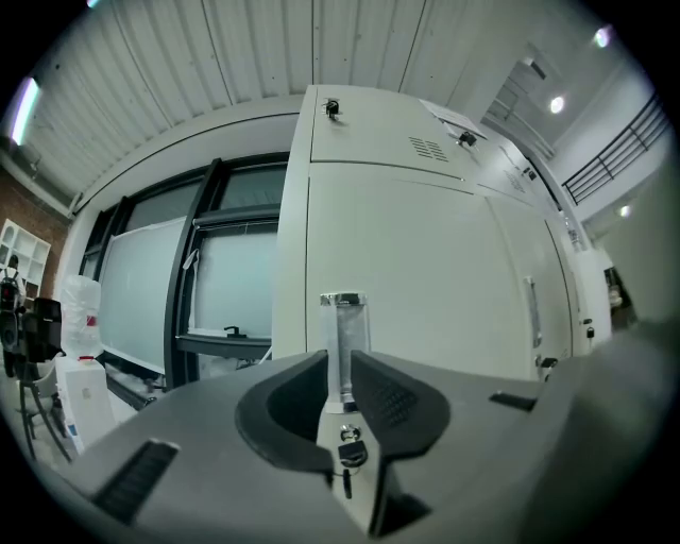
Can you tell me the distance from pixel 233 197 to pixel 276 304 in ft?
5.053

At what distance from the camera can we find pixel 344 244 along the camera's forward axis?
160 millimetres

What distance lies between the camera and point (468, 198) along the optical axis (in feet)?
0.652

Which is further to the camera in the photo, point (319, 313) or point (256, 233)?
point (256, 233)

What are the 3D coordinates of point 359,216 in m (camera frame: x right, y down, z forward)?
(0.024, -0.063, 0.172)

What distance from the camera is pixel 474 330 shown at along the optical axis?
0.464 feet

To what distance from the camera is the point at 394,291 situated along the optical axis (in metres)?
0.150

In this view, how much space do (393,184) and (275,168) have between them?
154.5cm

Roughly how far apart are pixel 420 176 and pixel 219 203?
5.184 feet

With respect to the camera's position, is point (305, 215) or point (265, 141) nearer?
point (305, 215)

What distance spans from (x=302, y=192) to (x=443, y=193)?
0.197 m

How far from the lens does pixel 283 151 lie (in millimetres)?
1207

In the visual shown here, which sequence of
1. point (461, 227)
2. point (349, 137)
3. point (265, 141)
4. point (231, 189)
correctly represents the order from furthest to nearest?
1. point (231, 189)
2. point (265, 141)
3. point (349, 137)
4. point (461, 227)

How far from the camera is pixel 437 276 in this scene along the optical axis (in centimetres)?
15.7

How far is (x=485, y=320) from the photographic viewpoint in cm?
14.5

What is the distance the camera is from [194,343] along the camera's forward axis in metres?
0.719

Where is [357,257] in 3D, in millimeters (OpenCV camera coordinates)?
(20, -15, 157)

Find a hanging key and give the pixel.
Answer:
(350, 457)
